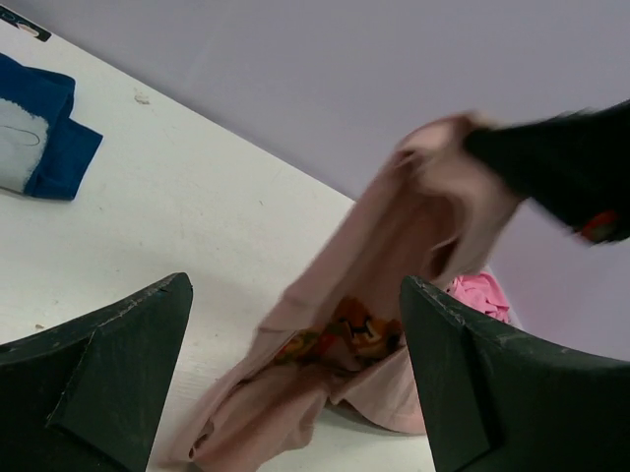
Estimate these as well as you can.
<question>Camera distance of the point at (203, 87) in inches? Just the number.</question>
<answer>28.1</answer>
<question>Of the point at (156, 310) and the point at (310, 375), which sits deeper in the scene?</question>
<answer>point at (310, 375)</answer>
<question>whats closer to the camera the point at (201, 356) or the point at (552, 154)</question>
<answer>point at (552, 154)</answer>
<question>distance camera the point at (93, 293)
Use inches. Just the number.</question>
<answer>16.2</answer>
